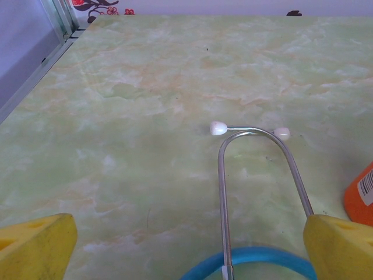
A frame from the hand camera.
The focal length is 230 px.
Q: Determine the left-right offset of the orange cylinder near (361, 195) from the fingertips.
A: 11.1 cm right.
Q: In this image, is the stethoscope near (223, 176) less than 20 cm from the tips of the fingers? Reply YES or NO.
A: YES.
